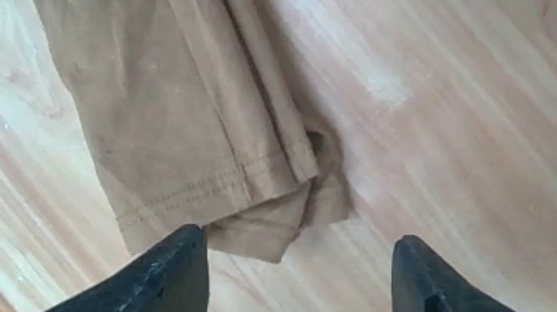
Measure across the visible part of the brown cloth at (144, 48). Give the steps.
Real span ≈ 8.3 cm
Opposite edges: (66, 81), (252, 5)
Apparent span = √((252 - 66)² + (81 - 5)²) = 201 px
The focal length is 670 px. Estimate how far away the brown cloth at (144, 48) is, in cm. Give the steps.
Distance from the camera = focal length · real span / apparent span = 670 · 8.3 / 201 = 27.7 cm
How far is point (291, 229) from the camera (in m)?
0.277
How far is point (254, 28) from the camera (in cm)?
26.6
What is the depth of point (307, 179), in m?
0.271
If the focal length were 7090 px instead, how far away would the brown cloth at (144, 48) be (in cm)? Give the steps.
Distance from the camera = focal length · real span / apparent span = 7090 · 8.3 / 201 = 292.8 cm
